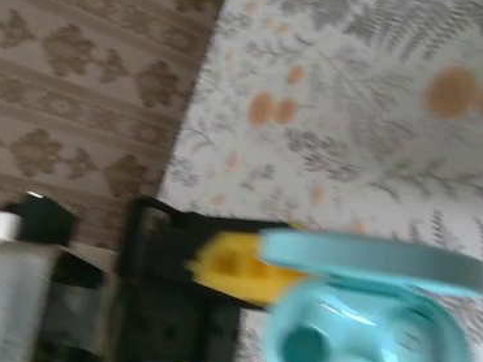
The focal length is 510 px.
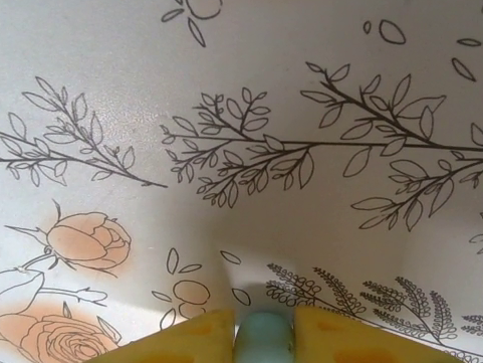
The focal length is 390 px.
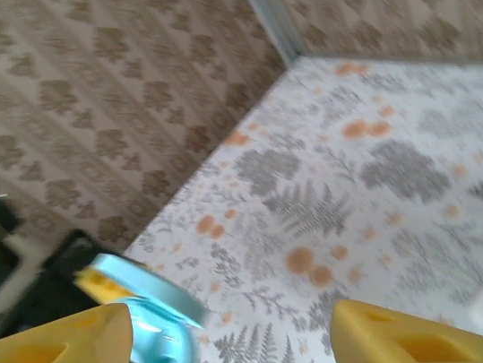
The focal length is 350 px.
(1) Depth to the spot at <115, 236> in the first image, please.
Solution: 76.4 centimetres
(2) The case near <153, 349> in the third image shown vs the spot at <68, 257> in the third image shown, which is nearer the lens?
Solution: the case near <153, 349> in the third image shown
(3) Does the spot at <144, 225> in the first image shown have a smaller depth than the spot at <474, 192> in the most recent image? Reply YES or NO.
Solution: YES
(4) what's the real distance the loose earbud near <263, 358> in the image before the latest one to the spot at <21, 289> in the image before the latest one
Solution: 6.2 centimetres
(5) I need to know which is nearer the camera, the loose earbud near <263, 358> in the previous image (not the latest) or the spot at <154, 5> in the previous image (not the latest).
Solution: the spot at <154, 5> in the previous image (not the latest)
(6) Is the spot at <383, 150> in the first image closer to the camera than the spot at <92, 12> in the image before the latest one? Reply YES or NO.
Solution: NO
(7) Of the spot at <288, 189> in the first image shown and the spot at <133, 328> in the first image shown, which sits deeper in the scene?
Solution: the spot at <288, 189> in the first image shown
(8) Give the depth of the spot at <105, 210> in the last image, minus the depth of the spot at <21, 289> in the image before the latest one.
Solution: 66.0 centimetres
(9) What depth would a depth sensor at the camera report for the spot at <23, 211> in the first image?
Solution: 15.2 centimetres
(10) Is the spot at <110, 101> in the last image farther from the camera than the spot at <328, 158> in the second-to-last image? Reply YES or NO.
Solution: YES
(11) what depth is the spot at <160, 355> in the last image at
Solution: 16.0 centimetres
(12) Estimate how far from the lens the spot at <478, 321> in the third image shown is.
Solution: 32.5 centimetres
